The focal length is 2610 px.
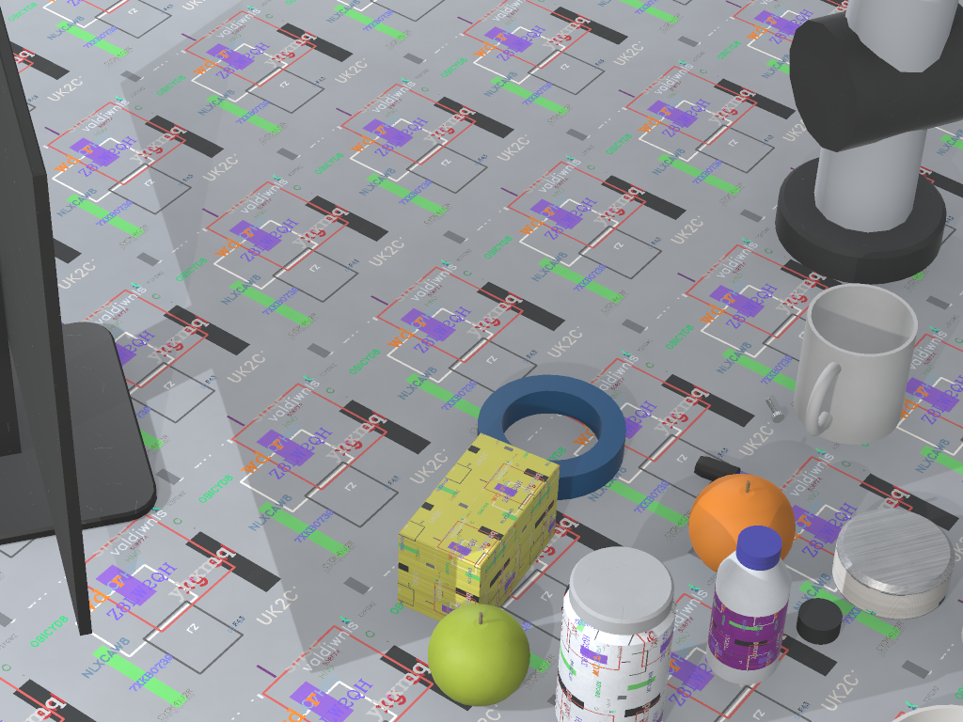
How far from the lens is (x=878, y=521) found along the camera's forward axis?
74.46 inches

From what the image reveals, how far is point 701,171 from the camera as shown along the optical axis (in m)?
2.245

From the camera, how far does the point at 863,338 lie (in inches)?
80.02

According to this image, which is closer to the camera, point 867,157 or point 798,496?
point 798,496

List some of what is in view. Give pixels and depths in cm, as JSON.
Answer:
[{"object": "mug", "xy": [851, 381], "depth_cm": 195.7}, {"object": "jar", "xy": [616, 638], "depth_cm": 169.0}]

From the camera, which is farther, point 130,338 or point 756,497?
point 130,338

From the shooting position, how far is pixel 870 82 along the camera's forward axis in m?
2.014

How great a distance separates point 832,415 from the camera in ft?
6.513

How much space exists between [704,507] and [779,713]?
0.159 meters

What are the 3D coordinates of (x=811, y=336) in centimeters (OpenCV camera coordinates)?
(24.8, -1.9, 196.3)

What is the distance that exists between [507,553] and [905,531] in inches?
11.54

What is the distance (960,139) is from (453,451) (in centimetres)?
60.2

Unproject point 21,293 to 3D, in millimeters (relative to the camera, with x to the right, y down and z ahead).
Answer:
(-297, -43, 1679)

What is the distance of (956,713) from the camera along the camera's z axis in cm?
176.6

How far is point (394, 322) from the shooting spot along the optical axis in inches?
82.13

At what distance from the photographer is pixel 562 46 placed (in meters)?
2.374

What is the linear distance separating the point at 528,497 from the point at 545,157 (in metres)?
0.493

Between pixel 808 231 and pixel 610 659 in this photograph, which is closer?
pixel 610 659
